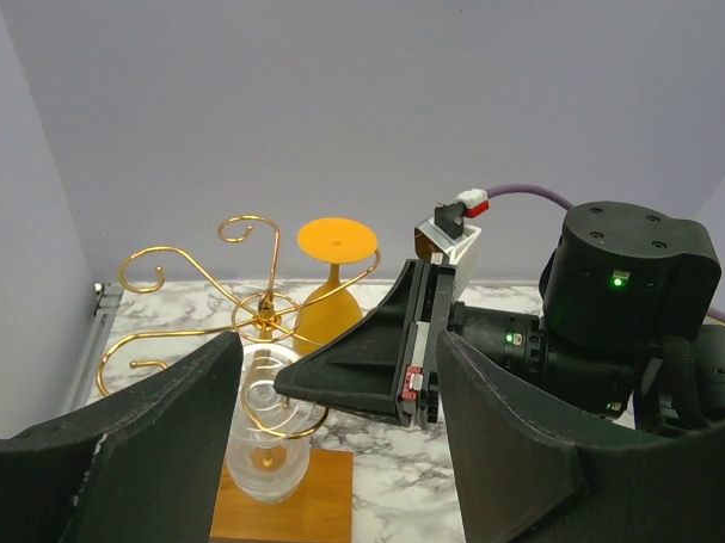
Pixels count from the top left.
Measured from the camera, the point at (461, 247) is 316 millimeters away.
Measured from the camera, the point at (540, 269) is 1010 millimeters away.
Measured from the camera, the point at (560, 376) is 261 millimeters away.
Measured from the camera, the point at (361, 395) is 272 millimeters away.
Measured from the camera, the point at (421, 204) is 850 millimeters away.
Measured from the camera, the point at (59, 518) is 59 millimeters away.
